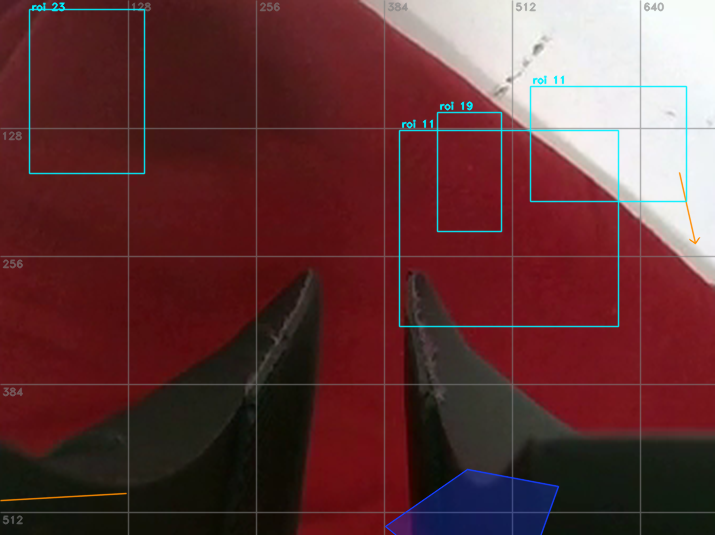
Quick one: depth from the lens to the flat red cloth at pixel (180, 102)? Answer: Roughly 16.3 cm
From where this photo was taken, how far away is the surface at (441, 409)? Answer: Roughly 8.8 cm
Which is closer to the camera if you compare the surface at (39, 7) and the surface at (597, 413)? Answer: The surface at (39, 7)
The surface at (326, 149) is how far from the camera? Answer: Roughly 17.7 cm
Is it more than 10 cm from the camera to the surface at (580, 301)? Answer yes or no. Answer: Yes
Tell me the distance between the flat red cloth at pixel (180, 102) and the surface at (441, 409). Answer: Roughly 9.9 cm
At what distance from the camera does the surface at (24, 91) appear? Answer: Roughly 15.3 cm
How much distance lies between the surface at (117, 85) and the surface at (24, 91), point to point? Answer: Roughly 1.7 cm
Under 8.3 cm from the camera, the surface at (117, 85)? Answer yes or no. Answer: No
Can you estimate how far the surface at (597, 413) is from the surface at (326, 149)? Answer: Roughly 12.8 cm
